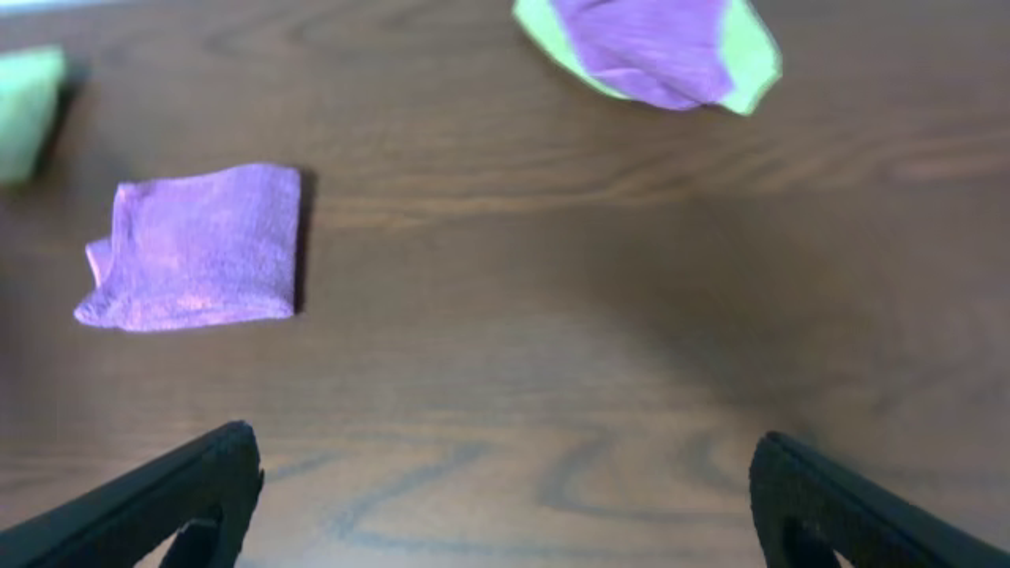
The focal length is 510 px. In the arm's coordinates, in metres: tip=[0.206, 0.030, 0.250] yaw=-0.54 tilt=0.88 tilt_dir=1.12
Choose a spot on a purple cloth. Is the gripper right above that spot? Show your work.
Purple cloth: at (194, 259)
Where the gripper would land: (545, 511)
Gap right in the picture ≈ -0.248 m
Gap up in the picture ≈ 0.164 m
Picture right, in the arm's axes = (cos(yaw), sin(yaw)) = (cos(-0.54), sin(-0.54)) = (0.858, -0.514)
Picture up, in the arm's axes = (-sin(yaw), cos(yaw)) = (0.514, 0.858)
Move = gap right × picture right + gap up × picture up = -0.248 × (0.858, -0.514) + 0.164 × (0.514, 0.858) = (-0.128, 0.268) m
Goal = tip + move = (0.206, 0.030) + (-0.128, 0.268) = (0.078, 0.298) m
Length of the move = √((-0.128)² + 0.268²) = 0.297 m
Lined up (within 0.02 m)? 0.297 ≥ 0.02, so no
